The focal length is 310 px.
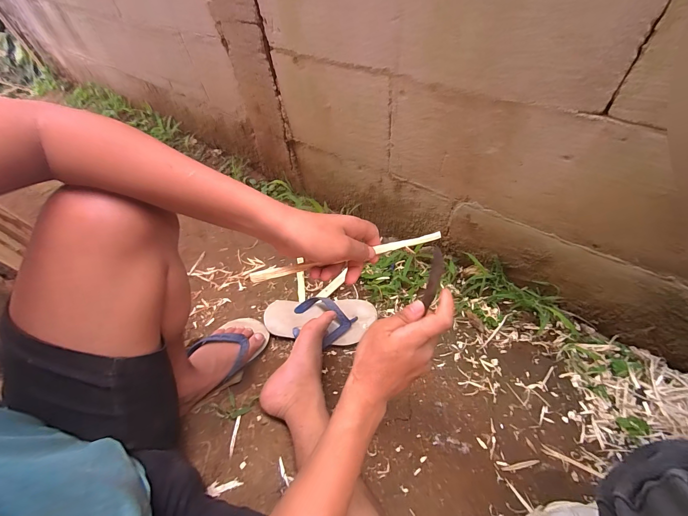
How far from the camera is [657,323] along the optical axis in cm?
51.0

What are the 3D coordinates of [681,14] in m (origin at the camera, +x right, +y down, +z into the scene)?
(0.315, -0.227, 0.287)

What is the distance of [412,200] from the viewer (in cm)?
68.3

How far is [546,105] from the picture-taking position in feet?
1.319

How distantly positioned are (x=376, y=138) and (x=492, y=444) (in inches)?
23.16

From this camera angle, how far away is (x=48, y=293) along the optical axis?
0.272 m

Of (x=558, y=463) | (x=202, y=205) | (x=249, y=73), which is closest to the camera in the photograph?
(x=202, y=205)

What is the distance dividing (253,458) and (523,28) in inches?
29.09

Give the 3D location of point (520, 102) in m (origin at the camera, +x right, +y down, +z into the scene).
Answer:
(0.240, -0.211, 0.417)

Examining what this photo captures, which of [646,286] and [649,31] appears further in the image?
[646,286]

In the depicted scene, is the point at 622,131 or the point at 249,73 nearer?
the point at 622,131

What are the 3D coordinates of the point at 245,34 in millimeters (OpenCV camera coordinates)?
(-209, -474, 650)

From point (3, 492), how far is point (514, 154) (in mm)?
644

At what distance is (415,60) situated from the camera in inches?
18.54

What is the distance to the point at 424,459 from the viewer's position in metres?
0.485

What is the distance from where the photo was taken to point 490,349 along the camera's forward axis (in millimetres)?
607

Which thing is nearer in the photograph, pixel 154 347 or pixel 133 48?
pixel 154 347

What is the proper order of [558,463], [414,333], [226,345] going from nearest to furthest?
[414,333]
[558,463]
[226,345]

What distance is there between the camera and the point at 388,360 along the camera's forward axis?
321 millimetres

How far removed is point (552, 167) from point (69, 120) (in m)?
0.575

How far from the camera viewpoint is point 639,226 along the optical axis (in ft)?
1.422

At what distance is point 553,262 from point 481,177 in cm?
20.5

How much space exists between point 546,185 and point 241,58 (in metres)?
0.699
